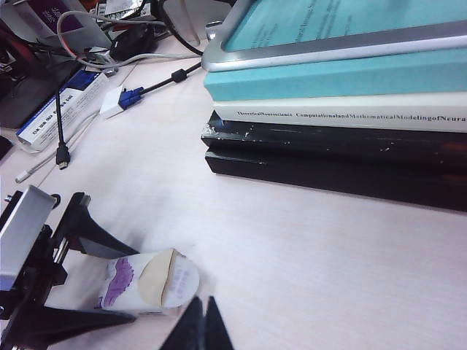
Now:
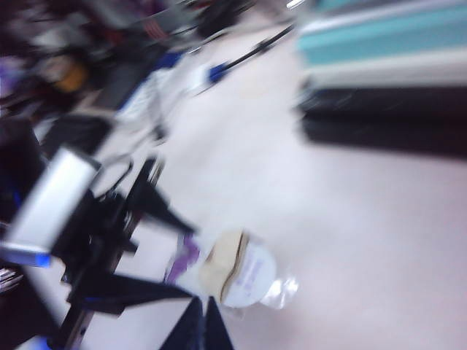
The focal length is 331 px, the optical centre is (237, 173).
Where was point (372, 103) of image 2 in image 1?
[269, 138]
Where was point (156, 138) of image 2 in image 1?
[60, 160]
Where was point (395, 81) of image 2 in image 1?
[288, 120]
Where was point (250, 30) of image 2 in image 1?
[168, 58]
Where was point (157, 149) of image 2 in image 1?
[61, 173]
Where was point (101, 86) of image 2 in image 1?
[2, 101]
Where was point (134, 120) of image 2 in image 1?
[36, 141]
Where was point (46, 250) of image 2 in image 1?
moved
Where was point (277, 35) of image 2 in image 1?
[194, 65]
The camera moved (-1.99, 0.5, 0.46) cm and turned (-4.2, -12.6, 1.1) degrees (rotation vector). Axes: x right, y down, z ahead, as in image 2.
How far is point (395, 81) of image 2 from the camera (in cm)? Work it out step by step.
Same point in image 1: (288, 120)
Lens distortion: small
Corrected for the turn = (288, 120) rotated by (4.2, 12.6, -1.1) degrees = (367, 89)
Parallax in x = 367 − 395 = -28 px
Pixels from centre = 367 − 237 = 130 px
Depth = (focal length × move right − pixels from centre × move ahead) ÷ parallax = (331 × (-1.99) − 130 × 0.46) ÷ (-28) = (-658.69 − 59.8) ÷ (-28) = -718.49 ÷ (-28) = 25.7 cm
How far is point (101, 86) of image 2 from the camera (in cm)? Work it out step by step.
Same point in image 1: (2, 101)
Lens distortion: small
Corrected for the turn = (2, 101) rotated by (4.2, 12.6, -1.1) degrees = (94, 89)
Parallax in x = 94 − 101 = -7 px, too small to triangulate
Depth by eye ≈ 92.3 cm
